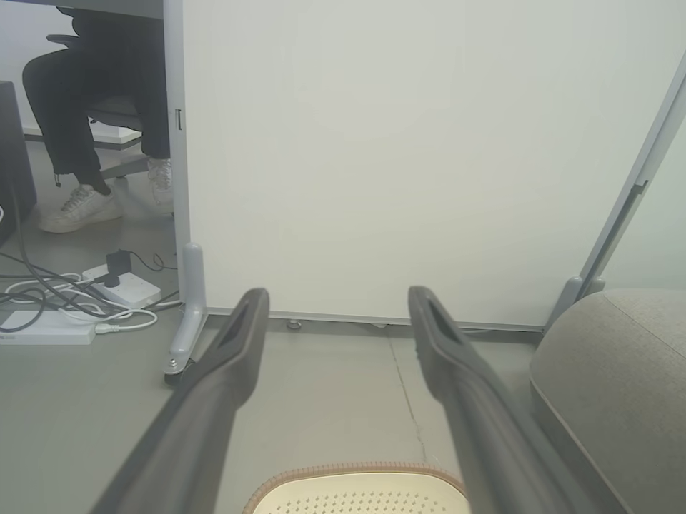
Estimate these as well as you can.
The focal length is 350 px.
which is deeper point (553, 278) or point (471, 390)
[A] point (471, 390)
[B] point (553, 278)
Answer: B
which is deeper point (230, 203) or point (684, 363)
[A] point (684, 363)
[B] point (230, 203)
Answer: B
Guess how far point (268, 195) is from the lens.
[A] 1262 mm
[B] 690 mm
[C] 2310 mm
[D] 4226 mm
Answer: B
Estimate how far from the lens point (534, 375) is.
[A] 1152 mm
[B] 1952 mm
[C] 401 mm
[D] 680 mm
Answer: D
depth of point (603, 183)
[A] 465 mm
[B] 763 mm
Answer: B
